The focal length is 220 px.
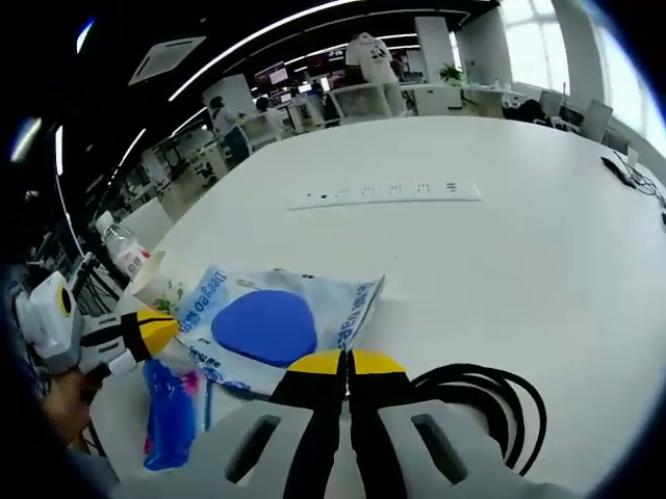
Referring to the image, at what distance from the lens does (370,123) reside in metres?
0.694

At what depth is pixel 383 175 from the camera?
1.172 ft

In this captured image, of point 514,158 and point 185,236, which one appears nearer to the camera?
point 514,158

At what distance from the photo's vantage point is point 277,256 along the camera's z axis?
271 millimetres

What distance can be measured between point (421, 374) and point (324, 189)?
12.69 inches

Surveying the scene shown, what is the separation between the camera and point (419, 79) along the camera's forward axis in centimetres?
368.2

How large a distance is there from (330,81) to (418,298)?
3.303 meters

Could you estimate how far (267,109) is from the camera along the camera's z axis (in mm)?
2198

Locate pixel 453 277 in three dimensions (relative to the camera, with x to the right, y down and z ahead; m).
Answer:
(0.102, 0.022, 0.185)

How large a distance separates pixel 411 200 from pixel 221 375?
30.5cm

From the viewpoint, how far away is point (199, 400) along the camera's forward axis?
0.136 m

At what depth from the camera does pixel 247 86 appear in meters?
3.937

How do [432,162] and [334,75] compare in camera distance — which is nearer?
[432,162]

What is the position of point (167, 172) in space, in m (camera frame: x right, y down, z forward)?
(-4.548, -2.102, 4.011)

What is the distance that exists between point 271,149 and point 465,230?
31.93 inches

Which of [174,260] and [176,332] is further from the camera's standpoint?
[174,260]

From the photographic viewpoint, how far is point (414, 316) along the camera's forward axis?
16.9 cm
